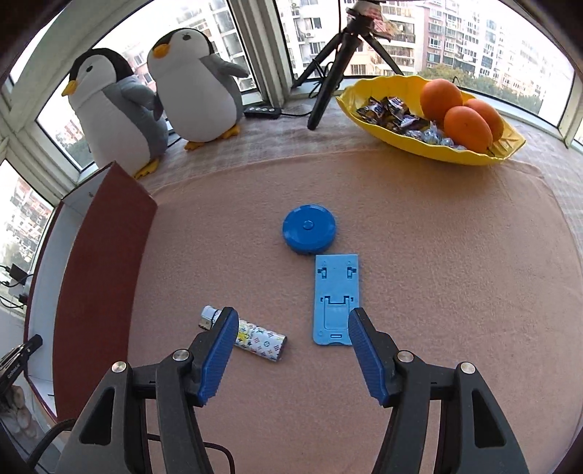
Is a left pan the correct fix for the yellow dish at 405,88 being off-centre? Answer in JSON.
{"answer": "no"}
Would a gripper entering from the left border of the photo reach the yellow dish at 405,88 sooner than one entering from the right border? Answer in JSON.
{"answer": "no"}
